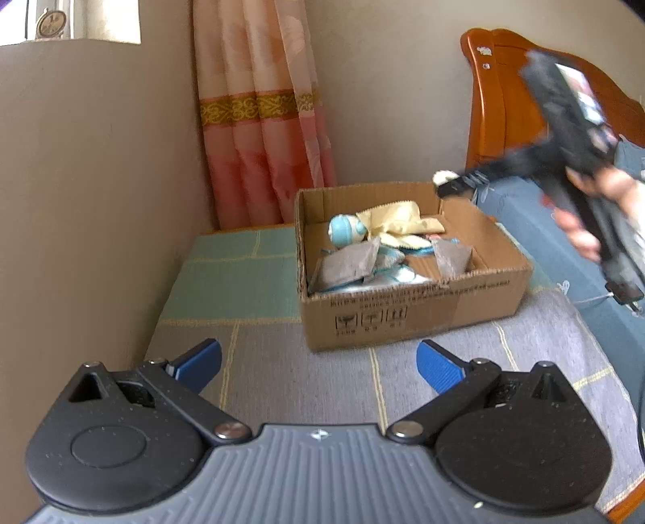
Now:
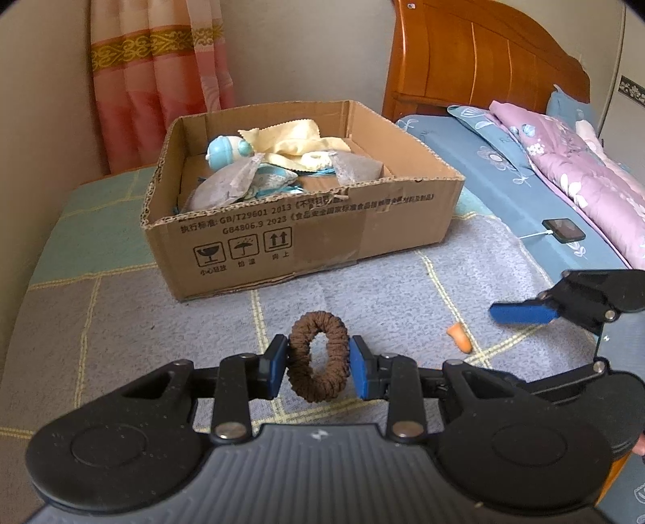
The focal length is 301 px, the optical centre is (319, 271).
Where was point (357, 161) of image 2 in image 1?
[453, 248]
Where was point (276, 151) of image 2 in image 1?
[385, 231]
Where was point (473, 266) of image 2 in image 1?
[536, 335]
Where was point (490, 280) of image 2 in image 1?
[548, 347]
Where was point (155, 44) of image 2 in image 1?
[262, 107]
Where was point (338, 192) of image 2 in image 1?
[442, 283]
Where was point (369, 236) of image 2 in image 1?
[460, 312]
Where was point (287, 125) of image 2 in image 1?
[393, 206]
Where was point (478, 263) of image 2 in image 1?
[540, 332]
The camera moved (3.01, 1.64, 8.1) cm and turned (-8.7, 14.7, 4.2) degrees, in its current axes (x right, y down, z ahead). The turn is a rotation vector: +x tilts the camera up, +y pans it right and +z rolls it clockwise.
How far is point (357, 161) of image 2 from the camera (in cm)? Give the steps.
Match in image 1: (453, 248)
Lens distortion: too large to triangulate
Depth ≈ 27.1 cm
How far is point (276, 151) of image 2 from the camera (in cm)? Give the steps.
Match in image 1: (385, 231)
Lens distortion: too large to triangulate
Depth ≈ 32.5 cm
